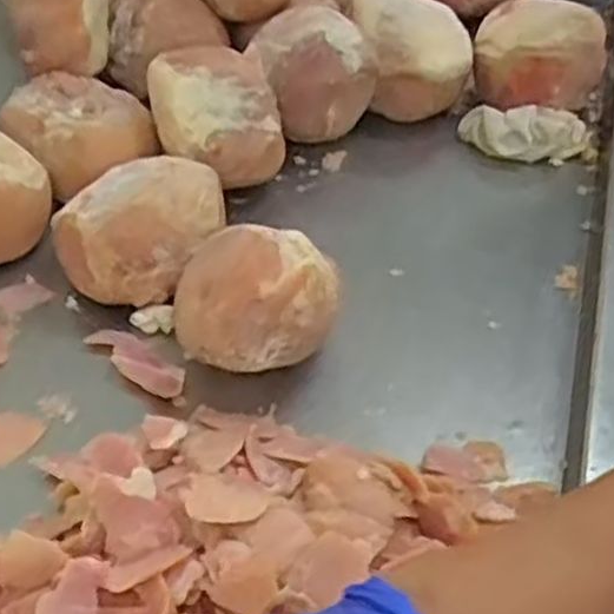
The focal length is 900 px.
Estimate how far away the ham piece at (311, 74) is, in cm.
88.7
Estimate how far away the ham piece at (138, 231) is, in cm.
76.1
